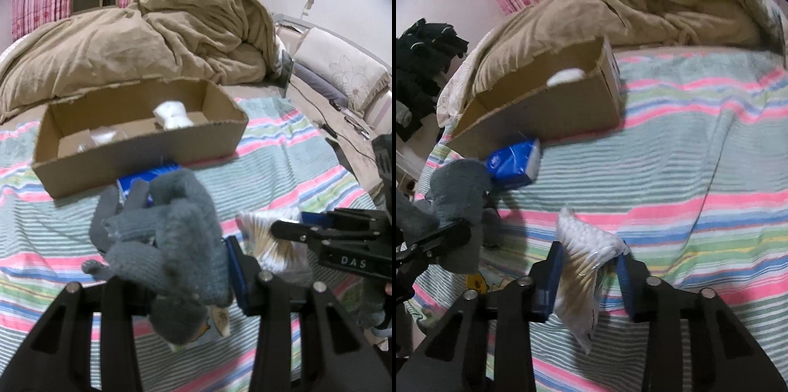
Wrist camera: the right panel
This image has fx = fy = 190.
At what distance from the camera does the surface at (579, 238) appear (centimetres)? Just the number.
11.9
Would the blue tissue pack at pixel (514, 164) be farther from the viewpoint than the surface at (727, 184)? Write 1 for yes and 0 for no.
1
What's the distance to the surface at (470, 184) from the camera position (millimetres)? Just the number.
123
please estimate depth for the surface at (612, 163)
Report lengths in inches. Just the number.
6.2
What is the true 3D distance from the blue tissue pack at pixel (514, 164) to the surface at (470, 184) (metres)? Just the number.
0.059
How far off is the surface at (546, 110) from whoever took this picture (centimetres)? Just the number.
15.7
